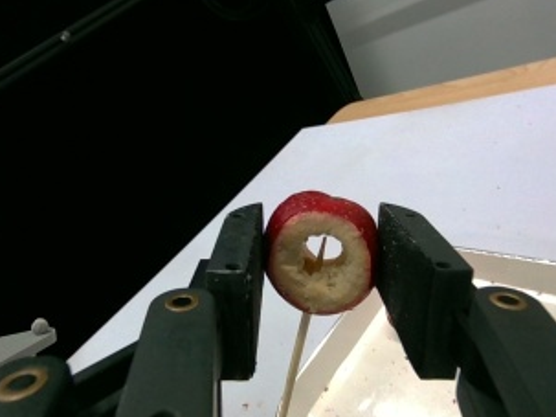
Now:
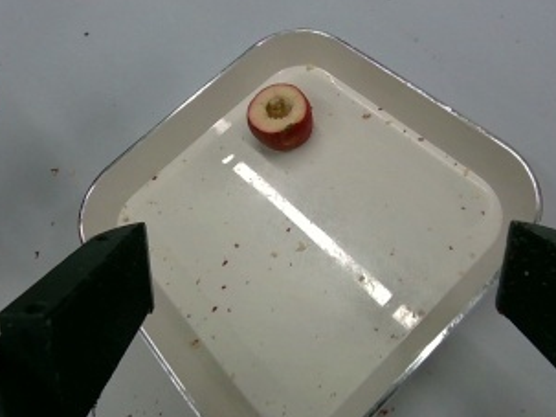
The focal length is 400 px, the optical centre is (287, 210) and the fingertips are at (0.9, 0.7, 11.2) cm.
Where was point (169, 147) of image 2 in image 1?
[332, 360]
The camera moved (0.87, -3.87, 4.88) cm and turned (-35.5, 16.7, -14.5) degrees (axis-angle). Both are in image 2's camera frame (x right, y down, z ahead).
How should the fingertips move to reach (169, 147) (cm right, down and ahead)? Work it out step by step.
Match in image 1: (332, 360)
Lens distortion: small
Without the rotation = (332, 360) rotated by (35.5, -16.7, 14.5) degrees = (206, 95)
Disparity in y = 95 - 147 = -52 px
Pixels from centre = 95 - 210 = -115 px
Depth = (focal length × move down - pixels from centre × move ahead) / disparity = (400 × (-3.87) - (-115) × 4.88) / (-52) = (-1548 - (-561.2)) / (-52) = -986.8 / (-52) = 19.0 cm
Right of the camera = (x - centre x) × depth / focal length = (169 - 287) × 19.0 / 400 = -5.6 cm
Down from the camera = (y - centre y) × depth / focal length = (147 - 210) × 19.0 / 400 = -3.0 cm
From the fingertips = (right, down, depth) - fingertips = (-5.6, -3.0, 19.0) - (0.9, 0.7, 11.2) = (-6.5, -3.7, 7.8) cm
Would the fingertips close on that exact spot? no
